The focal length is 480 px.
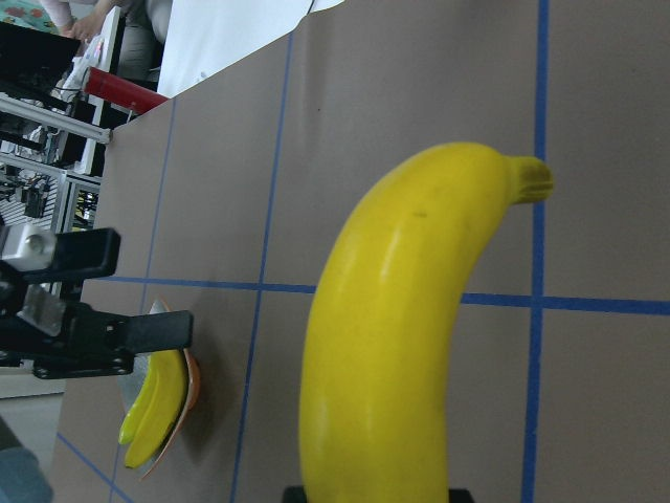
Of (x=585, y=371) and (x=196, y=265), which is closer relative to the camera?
(x=585, y=371)

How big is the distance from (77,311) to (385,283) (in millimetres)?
251

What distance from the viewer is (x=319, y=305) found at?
0.363 feet

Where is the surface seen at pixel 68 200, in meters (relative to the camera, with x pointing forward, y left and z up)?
(1.780, 0.984, 0.181)

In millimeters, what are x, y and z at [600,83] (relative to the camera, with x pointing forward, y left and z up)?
(396, -218, 137)

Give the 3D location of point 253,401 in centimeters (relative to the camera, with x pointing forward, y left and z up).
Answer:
(65.4, 11.0, -20.6)

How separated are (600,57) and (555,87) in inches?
1.57

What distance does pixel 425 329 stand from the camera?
102 mm

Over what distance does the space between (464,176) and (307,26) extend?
0.678m

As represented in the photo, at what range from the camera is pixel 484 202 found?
0.120m

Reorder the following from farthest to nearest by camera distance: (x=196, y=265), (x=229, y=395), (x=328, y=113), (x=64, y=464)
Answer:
(x=64, y=464)
(x=196, y=265)
(x=229, y=395)
(x=328, y=113)

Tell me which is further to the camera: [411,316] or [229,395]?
[229,395]

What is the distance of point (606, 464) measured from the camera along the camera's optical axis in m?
0.344

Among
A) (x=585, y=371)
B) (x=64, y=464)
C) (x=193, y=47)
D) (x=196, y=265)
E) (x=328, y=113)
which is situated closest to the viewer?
(x=585, y=371)

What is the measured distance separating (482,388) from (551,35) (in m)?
0.322

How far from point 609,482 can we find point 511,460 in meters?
0.074

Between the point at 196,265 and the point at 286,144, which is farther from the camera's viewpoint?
the point at 196,265

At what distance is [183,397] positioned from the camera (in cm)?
72.1

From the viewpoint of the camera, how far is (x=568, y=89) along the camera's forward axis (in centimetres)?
41.4

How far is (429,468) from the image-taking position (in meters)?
0.098

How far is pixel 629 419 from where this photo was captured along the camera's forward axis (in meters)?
0.339

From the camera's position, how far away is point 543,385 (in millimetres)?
386

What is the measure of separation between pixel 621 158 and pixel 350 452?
37.3 centimetres
